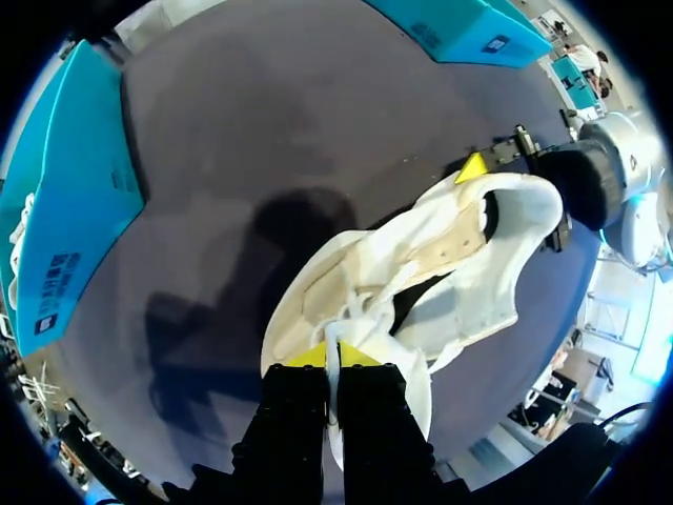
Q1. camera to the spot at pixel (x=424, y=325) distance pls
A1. 17.3cm

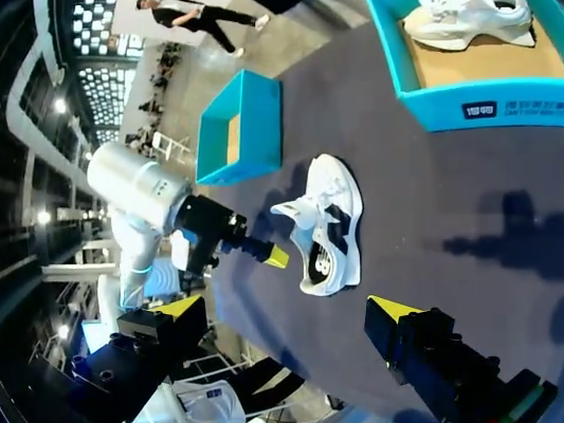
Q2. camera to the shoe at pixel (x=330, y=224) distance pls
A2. 40.3cm

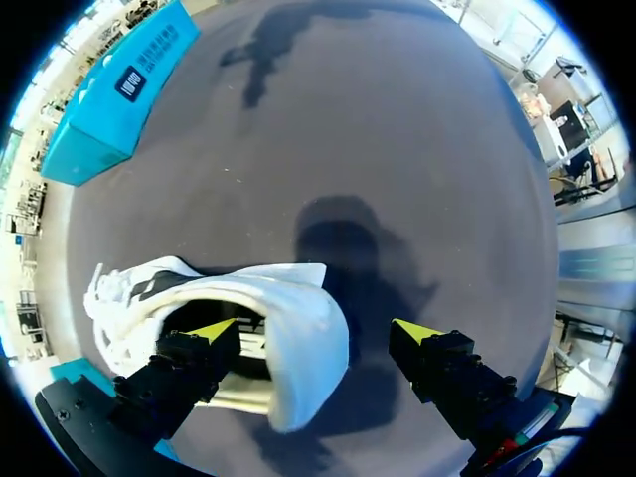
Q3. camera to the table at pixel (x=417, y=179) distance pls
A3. 17.5cm

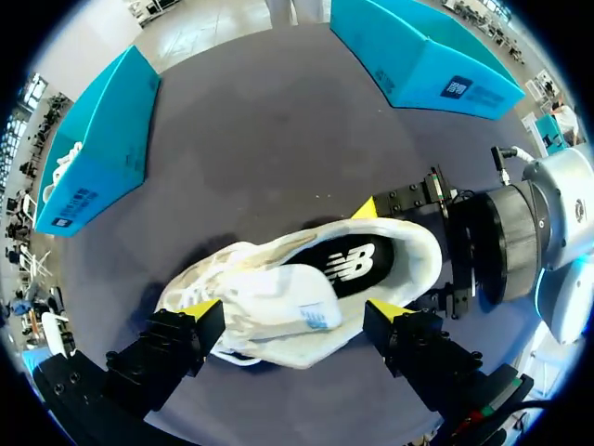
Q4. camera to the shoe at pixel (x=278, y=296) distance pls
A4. 12.2cm

